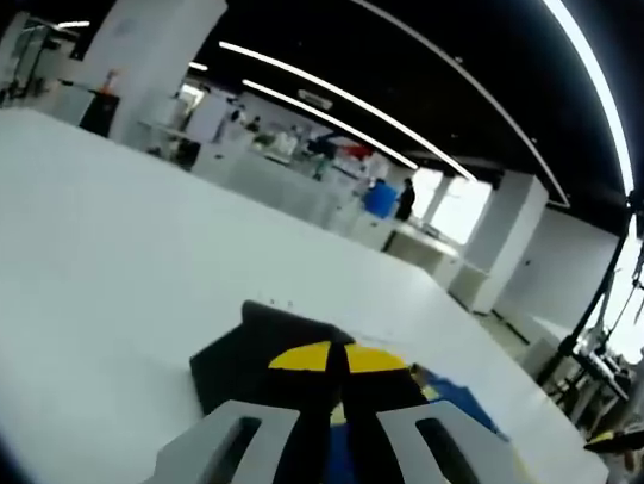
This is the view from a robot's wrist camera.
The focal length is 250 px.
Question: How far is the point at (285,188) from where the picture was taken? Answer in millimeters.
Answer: About 987 mm from the camera.

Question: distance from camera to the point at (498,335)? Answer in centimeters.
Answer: Around 296.4 cm.

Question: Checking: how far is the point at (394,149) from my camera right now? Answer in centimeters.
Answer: About 600.6 cm.

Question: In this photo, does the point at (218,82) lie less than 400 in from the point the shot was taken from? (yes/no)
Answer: Yes

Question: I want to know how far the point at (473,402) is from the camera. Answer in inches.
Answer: Estimated at 11.7 in.

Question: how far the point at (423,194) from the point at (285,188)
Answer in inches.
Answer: Around 223.9 in, point to point.

